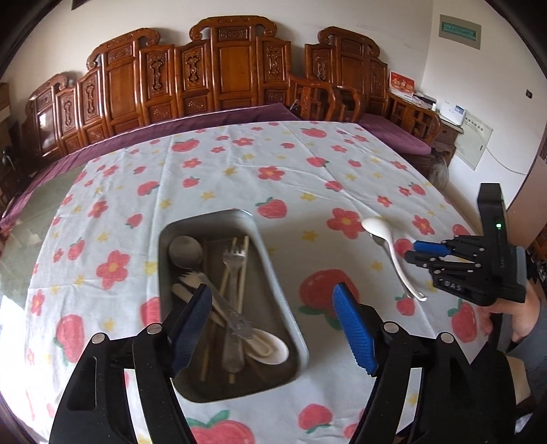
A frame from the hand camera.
the depth at the metal fork at (234, 259) (m)? Digits only.
0.268
How far back from the lens is the metal spoon at (186, 251) (m)? Digits only.
0.253
Need the closer of point (203, 107) and the metal tray at (270, 274) to the camera.
metal tray at (270, 274)
For this image, determine the depth of point (425, 313). Measure in m. Digits only.
0.229
Does point (339, 372) lie beyond 0.08 meters of the camera? (yes/no)
Yes.
Depth reading at point (284, 266) (m)? Digits only.
0.278
